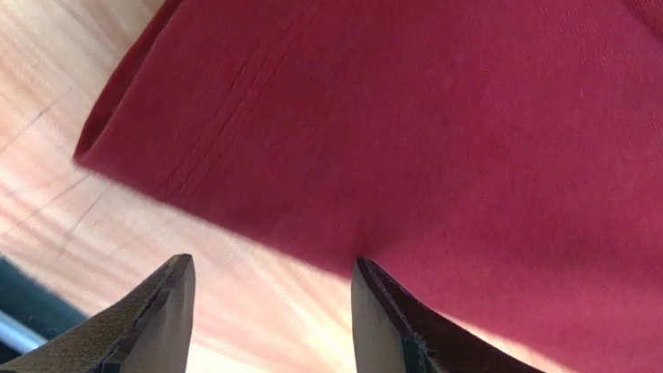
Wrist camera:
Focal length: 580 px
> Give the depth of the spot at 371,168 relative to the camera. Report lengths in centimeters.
15.9 cm.
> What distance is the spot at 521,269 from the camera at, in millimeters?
188 mm.
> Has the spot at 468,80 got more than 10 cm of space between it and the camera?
Yes.
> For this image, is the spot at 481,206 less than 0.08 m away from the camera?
No.
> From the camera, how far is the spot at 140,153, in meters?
0.140 m.
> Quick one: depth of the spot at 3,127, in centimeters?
13.7 cm.
